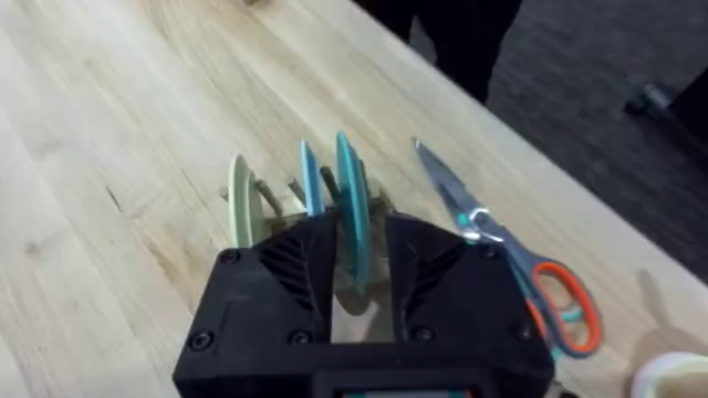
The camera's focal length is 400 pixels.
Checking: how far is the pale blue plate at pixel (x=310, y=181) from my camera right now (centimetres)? About 23 centimetres
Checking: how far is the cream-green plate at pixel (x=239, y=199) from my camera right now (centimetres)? About 24 centimetres
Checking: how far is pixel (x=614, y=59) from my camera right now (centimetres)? About 139 centimetres
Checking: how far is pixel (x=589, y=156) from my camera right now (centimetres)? About 127 centimetres
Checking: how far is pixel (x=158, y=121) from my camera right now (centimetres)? About 41 centimetres
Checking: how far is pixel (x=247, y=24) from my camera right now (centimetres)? About 45 centimetres
